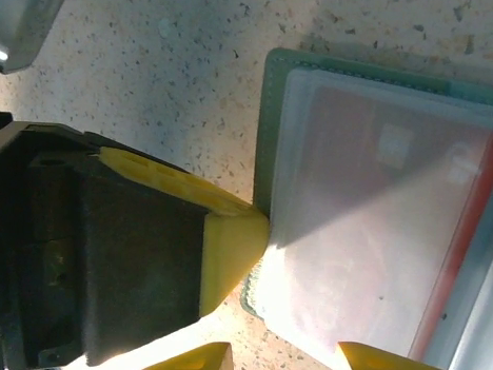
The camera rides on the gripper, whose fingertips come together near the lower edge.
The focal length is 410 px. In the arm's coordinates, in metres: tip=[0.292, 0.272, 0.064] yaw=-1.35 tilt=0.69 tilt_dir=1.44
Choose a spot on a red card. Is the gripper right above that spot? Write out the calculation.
Red card: pixel (474, 221)
Where the gripper would land: (370, 294)
Gap right in the picture ≈ 0.028 m
Gap up in the picture ≈ 0.028 m
Picture right, in the arm's axes = (cos(yaw), sin(yaw)) = (cos(-1.35), sin(-1.35)) = (0.219, -0.976)
Picture up, in the arm's axes = (-sin(yaw), cos(yaw)) = (0.976, 0.219)
Move = gap right * picture right + gap up * picture up = 0.028 * (0.219, -0.976) + 0.028 * (0.976, 0.219) = (0.033, -0.021) m
Goal = tip + move = (0.292, 0.272) + (0.033, -0.021) = (0.325, 0.251) m
Length of the move = sqrt(0.033^2 + (-0.021)^2) = 0.039 m
Lined up (within 0.02 m)? 0.039 >= 0.02, so no
